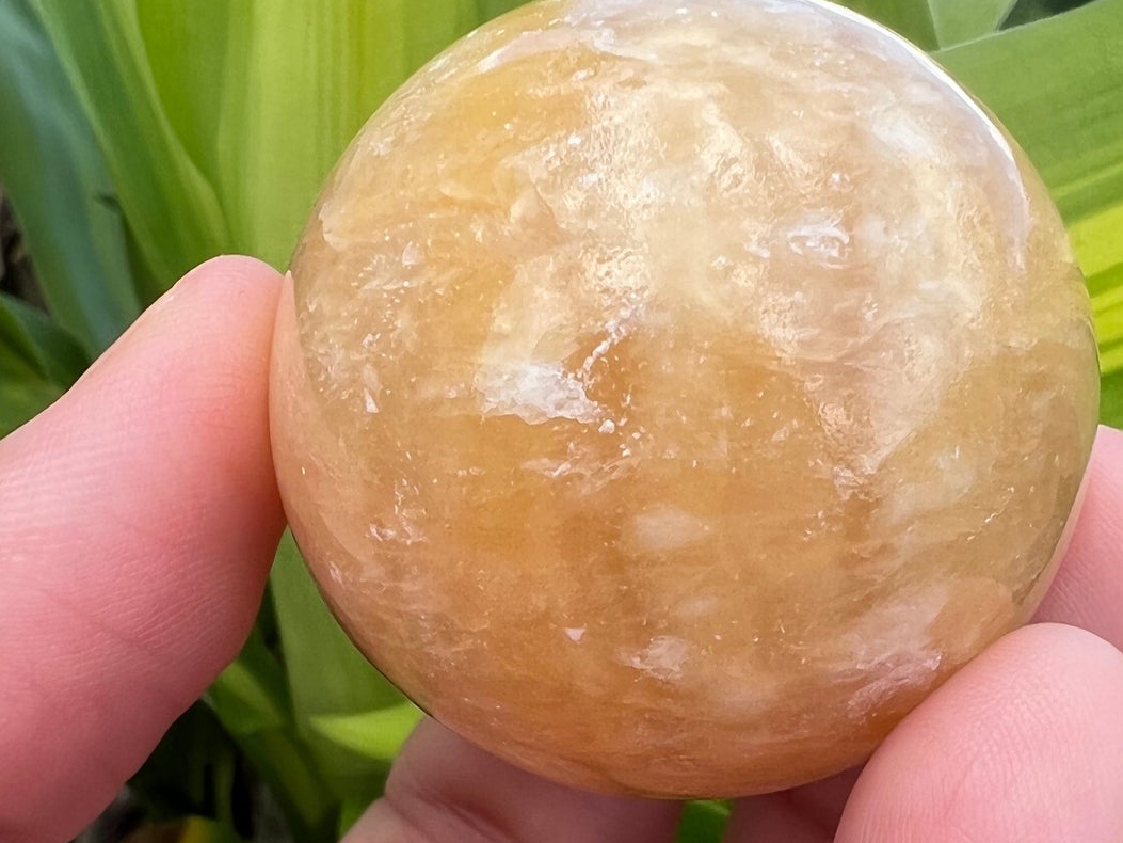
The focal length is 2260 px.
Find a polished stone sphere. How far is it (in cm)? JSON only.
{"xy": [678, 388], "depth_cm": 12.8}
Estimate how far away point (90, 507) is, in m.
0.15
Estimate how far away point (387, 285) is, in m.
0.13
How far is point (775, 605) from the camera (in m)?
0.13
